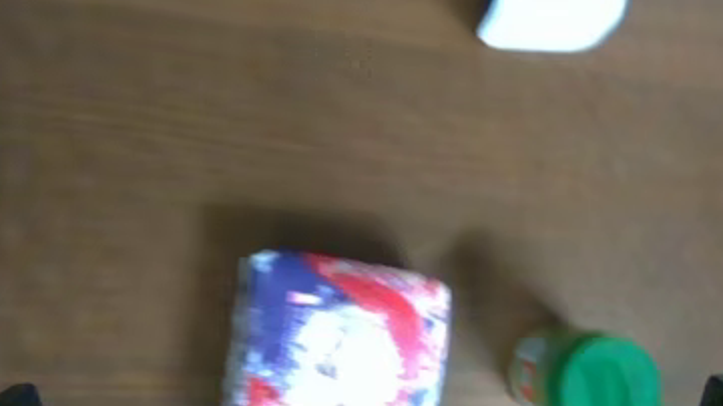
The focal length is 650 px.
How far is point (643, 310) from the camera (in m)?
0.489
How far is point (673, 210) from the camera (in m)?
0.504
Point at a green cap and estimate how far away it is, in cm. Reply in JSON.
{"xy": [605, 378], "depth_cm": 38.8}
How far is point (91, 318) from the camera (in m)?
0.416
